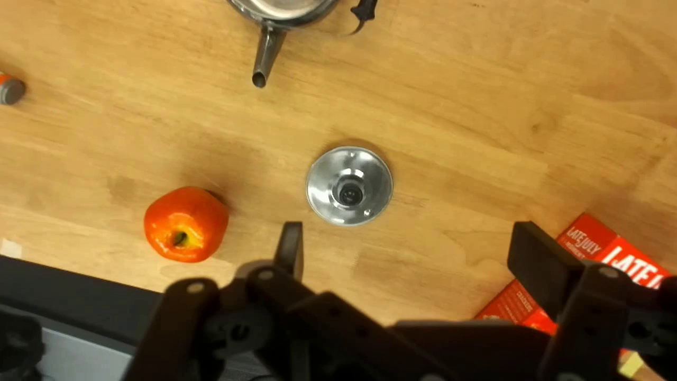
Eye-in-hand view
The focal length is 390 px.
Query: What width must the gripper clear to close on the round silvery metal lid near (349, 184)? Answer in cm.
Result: 9.4 cm
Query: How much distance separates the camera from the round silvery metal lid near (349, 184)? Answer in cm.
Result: 42.0 cm
